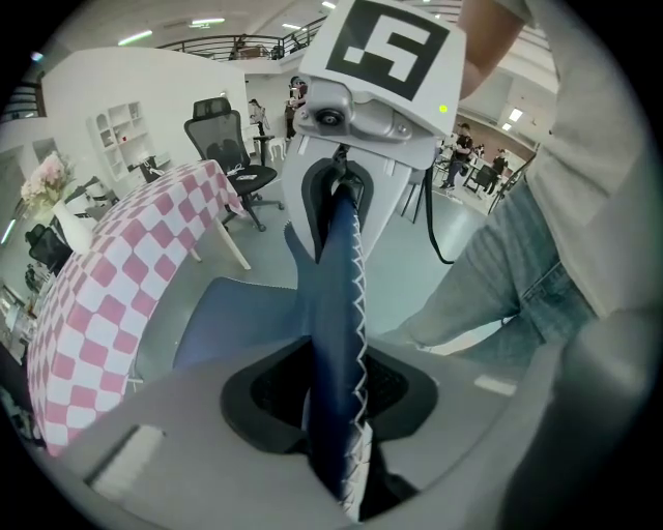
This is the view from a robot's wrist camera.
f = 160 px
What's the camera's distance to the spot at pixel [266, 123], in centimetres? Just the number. 322.3
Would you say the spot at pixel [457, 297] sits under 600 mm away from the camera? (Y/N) Y.
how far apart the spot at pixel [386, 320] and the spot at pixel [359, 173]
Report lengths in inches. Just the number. 37.8
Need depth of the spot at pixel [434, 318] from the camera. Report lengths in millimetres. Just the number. 444
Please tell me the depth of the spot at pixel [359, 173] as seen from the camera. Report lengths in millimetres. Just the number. 107
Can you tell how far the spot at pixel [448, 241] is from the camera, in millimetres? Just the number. 1441
